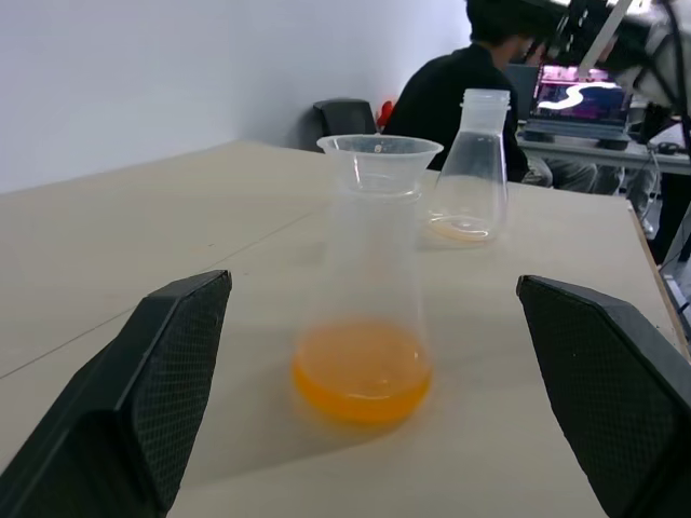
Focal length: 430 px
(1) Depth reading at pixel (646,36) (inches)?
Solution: 12.8 inches
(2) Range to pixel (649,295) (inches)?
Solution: 15.5 inches
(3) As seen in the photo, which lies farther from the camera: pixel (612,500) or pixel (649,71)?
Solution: Pixel (649,71)
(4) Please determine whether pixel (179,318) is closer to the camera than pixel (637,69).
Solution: Yes
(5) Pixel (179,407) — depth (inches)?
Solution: 2.8 inches
